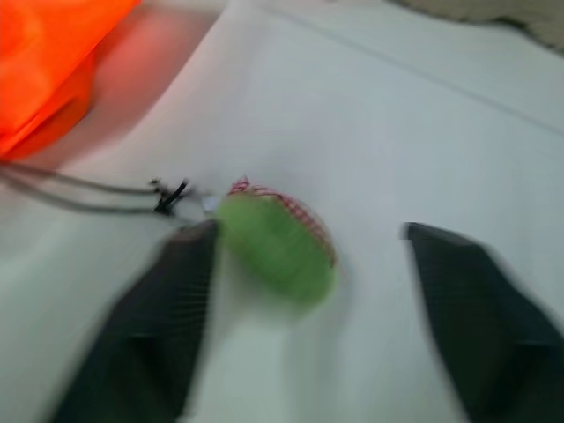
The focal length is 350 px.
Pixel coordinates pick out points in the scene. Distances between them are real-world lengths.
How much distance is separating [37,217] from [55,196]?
1.4 centimetres

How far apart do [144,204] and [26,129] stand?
2.83 inches

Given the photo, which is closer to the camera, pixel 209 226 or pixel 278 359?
pixel 209 226

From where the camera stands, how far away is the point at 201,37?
0.27 meters

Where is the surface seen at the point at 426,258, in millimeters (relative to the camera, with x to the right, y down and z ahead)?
(40, 13, 93)

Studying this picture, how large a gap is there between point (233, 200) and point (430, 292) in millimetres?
90

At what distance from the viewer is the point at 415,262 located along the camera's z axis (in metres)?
0.10

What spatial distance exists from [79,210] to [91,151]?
0.129 feet

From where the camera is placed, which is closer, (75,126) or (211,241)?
(211,241)

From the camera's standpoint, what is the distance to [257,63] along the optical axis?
260 millimetres

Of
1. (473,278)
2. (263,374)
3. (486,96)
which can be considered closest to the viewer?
(473,278)

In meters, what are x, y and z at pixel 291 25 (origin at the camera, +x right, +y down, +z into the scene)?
(0.012, -0.156, 0.292)

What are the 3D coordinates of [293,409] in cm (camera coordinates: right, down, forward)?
(0.7, 7.8, 13.6)

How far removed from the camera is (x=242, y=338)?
0.490ft

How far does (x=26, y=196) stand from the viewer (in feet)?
0.57

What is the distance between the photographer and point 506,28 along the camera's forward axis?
1.051ft

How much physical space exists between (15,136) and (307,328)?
0.17 m

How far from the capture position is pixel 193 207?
0.18m

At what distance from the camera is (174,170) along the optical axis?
0.20 m

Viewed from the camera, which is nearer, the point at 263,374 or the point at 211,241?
the point at 211,241

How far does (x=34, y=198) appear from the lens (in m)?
0.17

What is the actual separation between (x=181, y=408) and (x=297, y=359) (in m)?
0.09

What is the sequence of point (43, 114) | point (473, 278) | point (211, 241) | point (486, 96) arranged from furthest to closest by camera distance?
point (486, 96), point (43, 114), point (211, 241), point (473, 278)
